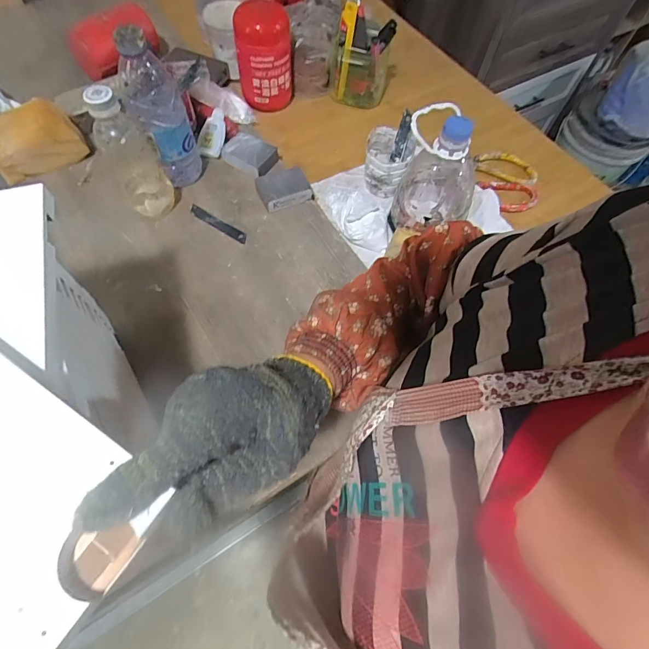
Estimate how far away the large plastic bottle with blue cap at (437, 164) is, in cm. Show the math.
Edges: (450, 102), (420, 230)
Actual size ≈ 17.3 cm
Size in the image = √((450 - 420)² + (230 - 102)²) = 131 px
Focal length ≈ 400 px
Depth = focal length × actual size / size in the image = 400 × 17.3 / 131 = 52.8 cm
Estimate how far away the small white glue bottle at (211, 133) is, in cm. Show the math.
Edges: (220, 108), (205, 156)
Actual size ≈ 7.6 cm
Size in the image = √((220 - 205)² + (156 - 108)²) = 50 px
Depth = focal length × actual size / size in the image = 400 × 7.6 / 50 = 60.8 cm
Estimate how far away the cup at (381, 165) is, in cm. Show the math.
Edges: (390, 127), (390, 198)
Actual size ≈ 10.4 cm
Size in the image = 198 - 127 = 71 px
Depth = focal length × actual size / size in the image = 400 × 10.4 / 71 = 58.6 cm
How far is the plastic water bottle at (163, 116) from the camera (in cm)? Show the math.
Edges: (117, 28), (194, 183)
Actual size ≈ 21.8 cm
Size in the image = √((194 - 117)² + (183 - 28)²) = 173 px
Depth = focal length × actual size / size in the image = 400 × 21.8 / 173 = 50.4 cm
